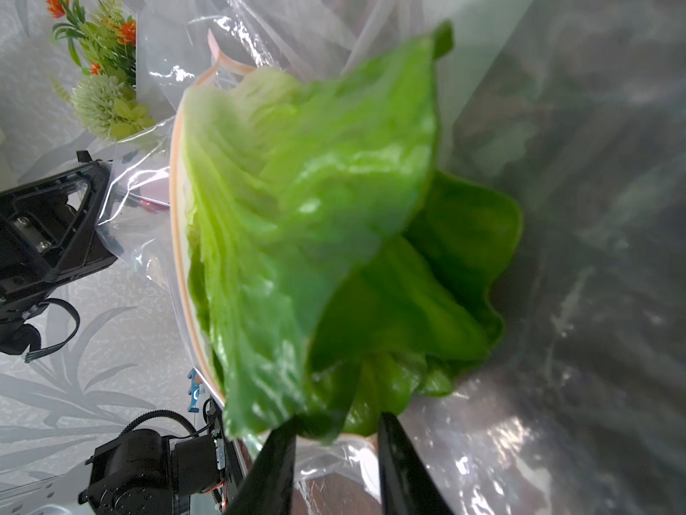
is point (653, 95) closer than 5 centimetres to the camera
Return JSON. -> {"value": false}
